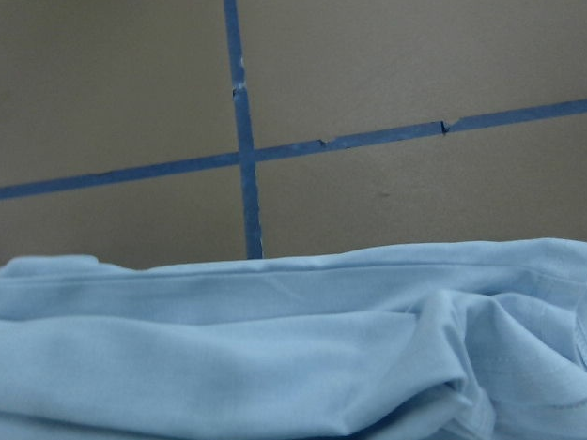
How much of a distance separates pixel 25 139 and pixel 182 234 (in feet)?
0.470

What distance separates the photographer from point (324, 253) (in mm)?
242

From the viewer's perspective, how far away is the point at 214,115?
29.5 centimetres

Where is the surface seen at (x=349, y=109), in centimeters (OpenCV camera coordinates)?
(3.7, -7.3, 28.8)

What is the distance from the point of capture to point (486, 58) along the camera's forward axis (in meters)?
0.298

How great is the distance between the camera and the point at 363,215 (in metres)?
0.251

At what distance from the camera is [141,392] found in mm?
197

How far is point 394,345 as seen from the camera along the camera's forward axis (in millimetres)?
199

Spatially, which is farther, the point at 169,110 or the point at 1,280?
the point at 169,110

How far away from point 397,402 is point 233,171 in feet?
0.533

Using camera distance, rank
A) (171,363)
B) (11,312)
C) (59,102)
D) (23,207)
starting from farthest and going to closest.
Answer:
1. (59,102)
2. (23,207)
3. (11,312)
4. (171,363)

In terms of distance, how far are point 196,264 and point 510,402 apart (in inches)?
6.58

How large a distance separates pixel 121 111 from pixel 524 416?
29.7 cm

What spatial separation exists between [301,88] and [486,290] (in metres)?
0.176

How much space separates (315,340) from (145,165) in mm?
160

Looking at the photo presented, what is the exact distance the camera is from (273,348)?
20.1 centimetres

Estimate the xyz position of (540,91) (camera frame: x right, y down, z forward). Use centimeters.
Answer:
(16.0, -8.4, 28.1)

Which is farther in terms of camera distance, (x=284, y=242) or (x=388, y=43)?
(x=388, y=43)

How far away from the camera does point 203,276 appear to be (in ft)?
0.746

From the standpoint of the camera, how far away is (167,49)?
32.9cm

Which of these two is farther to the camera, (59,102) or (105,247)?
(59,102)

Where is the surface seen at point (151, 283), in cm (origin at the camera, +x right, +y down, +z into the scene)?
(-7.5, 3.4, 22.8)

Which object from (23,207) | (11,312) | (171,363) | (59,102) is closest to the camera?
(171,363)
